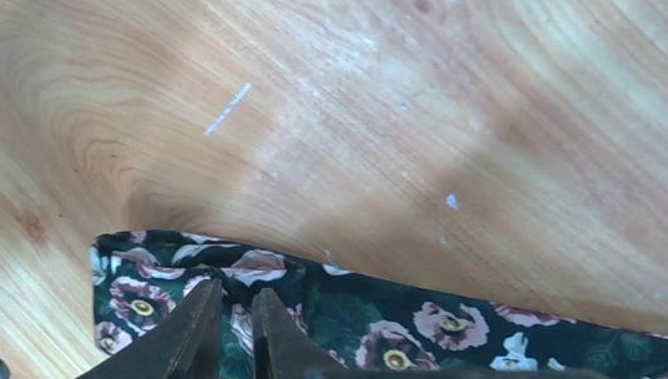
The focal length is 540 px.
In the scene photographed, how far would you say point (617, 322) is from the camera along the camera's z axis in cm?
14.5

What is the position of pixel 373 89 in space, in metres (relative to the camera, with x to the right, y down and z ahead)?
(0.010, -0.027, 0.149)

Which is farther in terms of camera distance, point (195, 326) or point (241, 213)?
point (241, 213)

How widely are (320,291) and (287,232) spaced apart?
0.075 feet

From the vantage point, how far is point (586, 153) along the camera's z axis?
138mm

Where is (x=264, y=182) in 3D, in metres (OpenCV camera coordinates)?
(-0.022, -0.002, 0.165)

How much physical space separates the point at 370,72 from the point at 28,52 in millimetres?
125

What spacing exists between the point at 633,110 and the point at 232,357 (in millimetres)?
123

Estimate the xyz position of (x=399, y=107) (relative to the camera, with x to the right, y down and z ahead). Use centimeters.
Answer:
(1.7, -2.1, 14.8)

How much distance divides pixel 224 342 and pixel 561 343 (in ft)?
0.298

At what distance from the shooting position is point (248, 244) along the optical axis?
172mm

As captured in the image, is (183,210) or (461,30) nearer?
(461,30)

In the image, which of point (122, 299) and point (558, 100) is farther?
point (122, 299)

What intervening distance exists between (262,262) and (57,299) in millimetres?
107

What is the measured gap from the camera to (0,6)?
7.11 inches

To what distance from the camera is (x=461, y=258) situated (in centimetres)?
15.3

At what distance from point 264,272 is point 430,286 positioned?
0.157 ft

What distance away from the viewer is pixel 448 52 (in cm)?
14.2

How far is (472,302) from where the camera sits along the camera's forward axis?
145mm

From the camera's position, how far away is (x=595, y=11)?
0.131m

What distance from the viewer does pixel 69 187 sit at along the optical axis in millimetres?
190

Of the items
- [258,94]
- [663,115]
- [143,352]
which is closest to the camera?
[143,352]

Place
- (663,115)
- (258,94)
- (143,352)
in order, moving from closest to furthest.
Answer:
(143,352) < (663,115) < (258,94)
